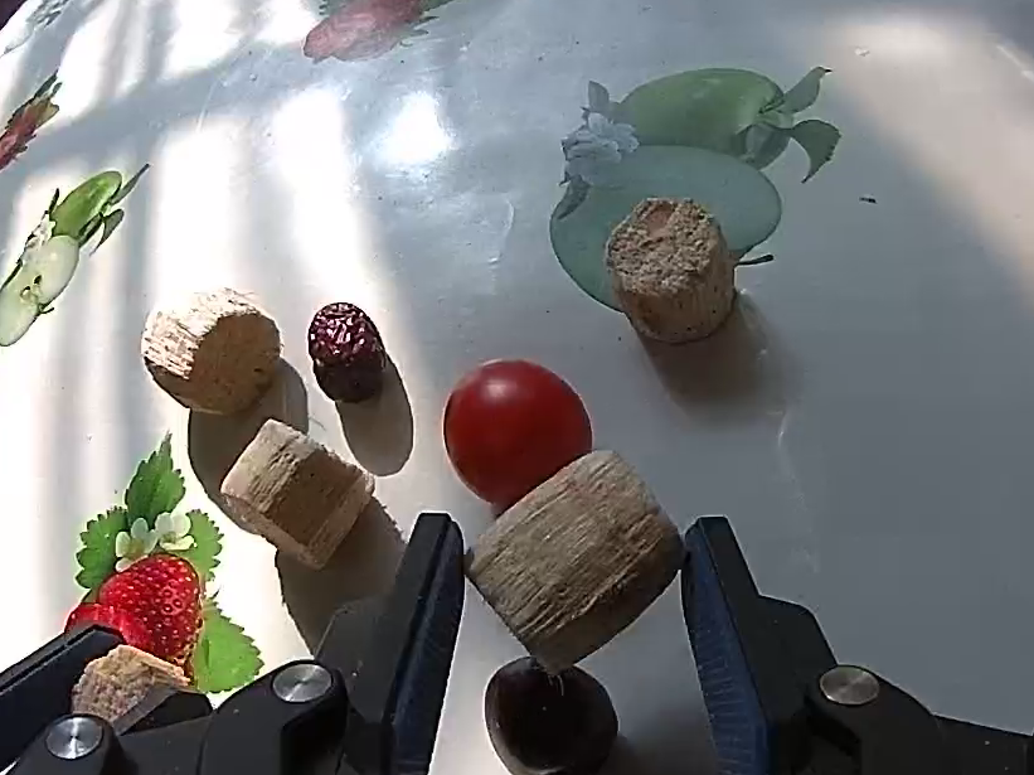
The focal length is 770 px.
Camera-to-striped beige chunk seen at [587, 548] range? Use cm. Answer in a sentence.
The z-distance from the camera to the striped beige chunk seen at [587, 548] is 10.9 cm.
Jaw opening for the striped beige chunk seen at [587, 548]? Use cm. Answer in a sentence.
The width of the striped beige chunk seen at [587, 548] is 2.9 cm.
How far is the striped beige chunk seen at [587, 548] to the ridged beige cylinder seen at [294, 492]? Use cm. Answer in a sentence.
The distance of the striped beige chunk seen at [587, 548] from the ridged beige cylinder seen at [294, 492] is about 7.3 cm.
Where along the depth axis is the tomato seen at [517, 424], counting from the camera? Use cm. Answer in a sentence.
The distance between the lens and the tomato seen at [517, 424] is 15.0 cm.
